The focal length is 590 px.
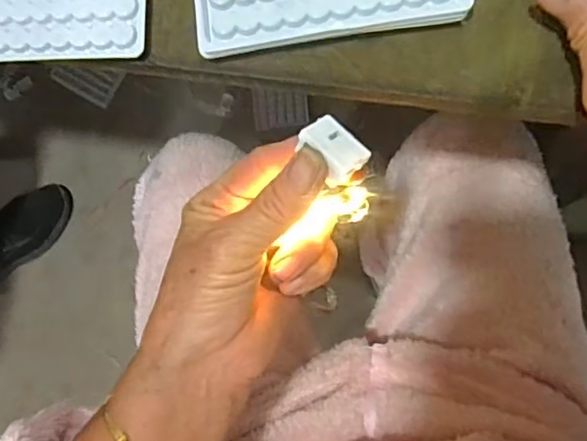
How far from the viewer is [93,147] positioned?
1.045m

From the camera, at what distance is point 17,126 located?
107.8 centimetres

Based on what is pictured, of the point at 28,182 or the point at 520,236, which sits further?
the point at 28,182

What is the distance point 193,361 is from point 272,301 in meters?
0.053

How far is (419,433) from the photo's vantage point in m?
0.405

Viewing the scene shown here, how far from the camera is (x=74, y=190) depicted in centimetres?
103.8

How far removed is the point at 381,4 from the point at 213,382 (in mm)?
197

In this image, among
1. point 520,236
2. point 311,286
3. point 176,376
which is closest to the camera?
point 176,376

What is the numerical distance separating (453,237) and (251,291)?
0.911ft

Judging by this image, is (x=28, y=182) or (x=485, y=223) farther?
(x=28, y=182)

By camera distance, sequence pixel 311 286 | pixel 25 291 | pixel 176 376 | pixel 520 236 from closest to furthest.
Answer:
pixel 176 376
pixel 311 286
pixel 520 236
pixel 25 291

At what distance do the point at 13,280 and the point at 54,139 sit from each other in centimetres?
27.0

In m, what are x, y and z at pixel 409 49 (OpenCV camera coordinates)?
(0.057, -0.085, 0.309)

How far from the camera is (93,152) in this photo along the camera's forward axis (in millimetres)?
1042

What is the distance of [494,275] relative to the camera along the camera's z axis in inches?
18.57

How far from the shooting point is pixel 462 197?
1.651 ft

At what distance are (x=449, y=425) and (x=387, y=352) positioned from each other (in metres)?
0.063

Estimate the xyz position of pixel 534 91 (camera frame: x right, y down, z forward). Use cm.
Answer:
(11.3, -6.1, 30.0)

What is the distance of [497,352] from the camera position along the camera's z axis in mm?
435

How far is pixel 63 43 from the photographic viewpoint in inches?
12.12

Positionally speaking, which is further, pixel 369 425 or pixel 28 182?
pixel 28 182

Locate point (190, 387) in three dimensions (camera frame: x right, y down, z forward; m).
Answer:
(-0.048, 0.077, 0.263)

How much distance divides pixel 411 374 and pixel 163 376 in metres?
0.231
